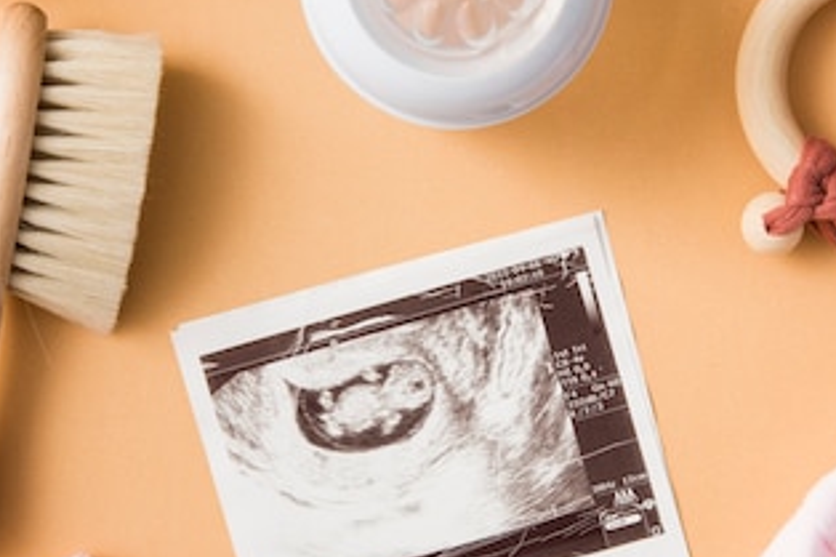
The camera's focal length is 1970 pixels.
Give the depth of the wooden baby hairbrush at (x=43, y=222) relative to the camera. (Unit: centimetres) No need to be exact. 48 cm
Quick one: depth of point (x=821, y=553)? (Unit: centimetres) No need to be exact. 50 cm
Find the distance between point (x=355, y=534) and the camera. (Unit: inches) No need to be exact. 20 in
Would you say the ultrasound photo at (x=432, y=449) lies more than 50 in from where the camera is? No
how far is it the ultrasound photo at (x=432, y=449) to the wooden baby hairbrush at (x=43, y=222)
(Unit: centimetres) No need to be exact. 11 cm
